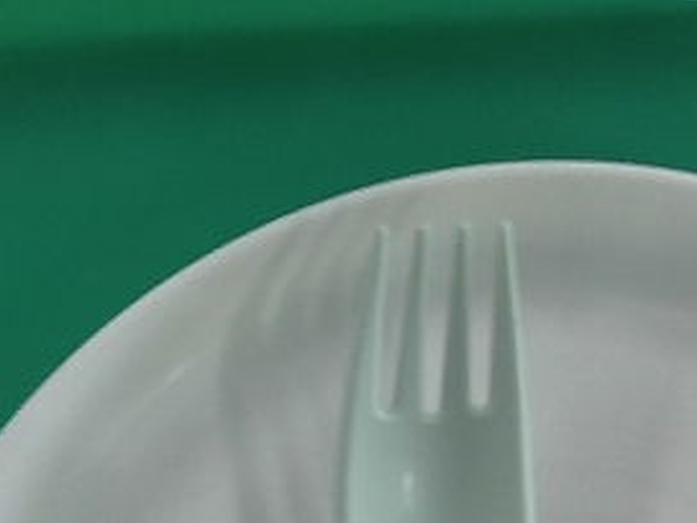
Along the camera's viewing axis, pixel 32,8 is 17.7 cm out.
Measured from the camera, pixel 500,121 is 18.4 cm away.
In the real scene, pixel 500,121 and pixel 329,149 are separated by 2.7 cm, point to point.
